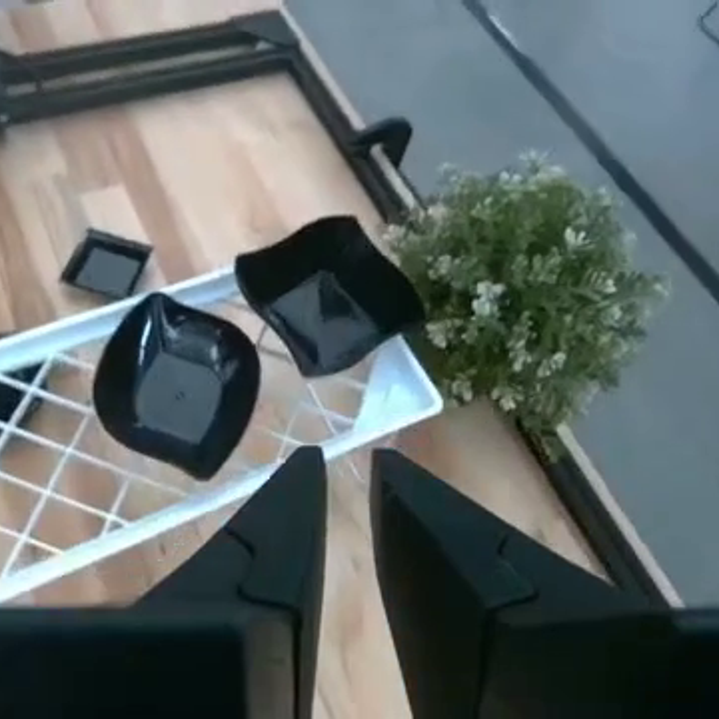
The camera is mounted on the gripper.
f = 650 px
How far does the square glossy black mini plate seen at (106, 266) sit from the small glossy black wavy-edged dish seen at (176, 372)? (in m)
roughly 0.250 m
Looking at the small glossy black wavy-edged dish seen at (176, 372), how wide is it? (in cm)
Around 8.7 cm across.
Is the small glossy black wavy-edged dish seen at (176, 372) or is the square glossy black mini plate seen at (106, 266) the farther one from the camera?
The square glossy black mini plate, it's more distant.
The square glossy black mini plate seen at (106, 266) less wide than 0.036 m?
no
